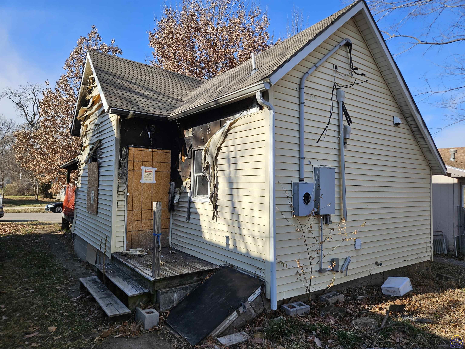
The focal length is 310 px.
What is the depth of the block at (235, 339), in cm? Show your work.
Edges: (220, 342), (248, 334)
Real size ≈ 36.8 cm
Size in the image = √((248 − 220)² + (342 − 334)²) = 29 px
Depth = focal length × real size ÷ size in the image = 310 × 36.8 ÷ 29 = 393.4 cm
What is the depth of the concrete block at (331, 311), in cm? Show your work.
Edges: (319, 310), (345, 312)
Real size ≈ 36.4 cm
Size in the image = √((345 − 319)² + (312 − 310)²) = 26 px
Depth = focal length × real size ÷ size in the image = 310 × 36.4 ÷ 26 = 434.0 cm
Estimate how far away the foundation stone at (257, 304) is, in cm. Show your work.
Edges: (254, 299), (262, 311)
Real size ≈ 20.9 cm
Size in the image = √((262 − 254)² + (311 − 299)²) = 14 px
Depth = focal length × real size ÷ size in the image = 310 × 20.9 ÷ 14 = 462.8 cm
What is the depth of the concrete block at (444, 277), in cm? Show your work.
Edges: (435, 274), (455, 280)
Real size ≈ 42.9 cm
Size in the image = √((455 − 435)² + (280 − 274)²) = 21 px
Depth = focal length × real size ÷ size in the image = 310 × 42.9 ÷ 21 = 633.3 cm
